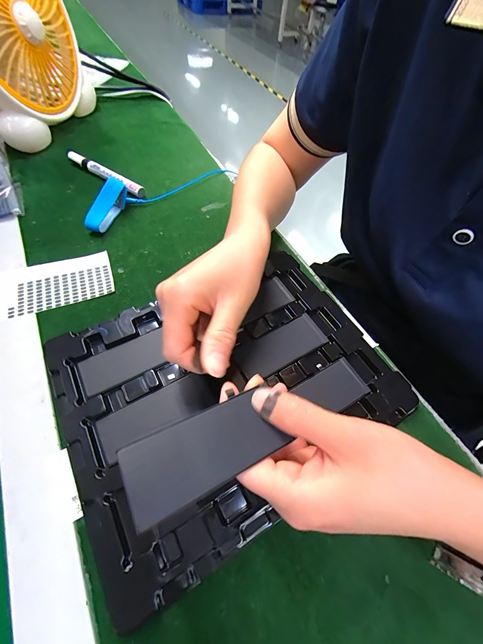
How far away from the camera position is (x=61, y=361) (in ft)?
0.756

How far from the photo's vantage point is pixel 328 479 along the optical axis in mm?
134

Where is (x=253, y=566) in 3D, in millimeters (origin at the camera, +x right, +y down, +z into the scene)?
(8, 166, 179)

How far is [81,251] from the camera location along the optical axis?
1.030 feet

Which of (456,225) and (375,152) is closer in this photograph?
(456,225)

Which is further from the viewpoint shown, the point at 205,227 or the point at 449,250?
the point at 205,227

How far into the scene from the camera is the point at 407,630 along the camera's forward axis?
0.543ft

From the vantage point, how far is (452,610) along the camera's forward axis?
0.567 ft

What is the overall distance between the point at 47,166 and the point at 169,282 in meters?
0.388

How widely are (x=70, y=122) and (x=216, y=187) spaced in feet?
0.944

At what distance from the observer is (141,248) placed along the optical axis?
321mm

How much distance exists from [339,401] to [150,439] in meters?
0.169

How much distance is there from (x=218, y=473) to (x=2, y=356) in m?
0.232

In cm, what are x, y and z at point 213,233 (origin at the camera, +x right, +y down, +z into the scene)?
(-3.7, -11.6, 34.6)

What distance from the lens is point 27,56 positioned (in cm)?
36.0

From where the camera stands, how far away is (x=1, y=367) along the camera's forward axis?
0.759ft

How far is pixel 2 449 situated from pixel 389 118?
39.6 centimetres

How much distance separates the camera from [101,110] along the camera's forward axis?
1.630 feet

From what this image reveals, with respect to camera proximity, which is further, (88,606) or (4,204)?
(4,204)

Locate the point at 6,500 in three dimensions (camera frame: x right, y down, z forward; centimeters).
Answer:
(-16.6, 12.7, 18.6)

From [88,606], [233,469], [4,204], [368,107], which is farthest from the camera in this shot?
[4,204]

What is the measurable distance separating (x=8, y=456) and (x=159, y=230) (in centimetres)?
27.2

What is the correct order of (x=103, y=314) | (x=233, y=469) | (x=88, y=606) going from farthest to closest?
(x=103, y=314), (x=88, y=606), (x=233, y=469)
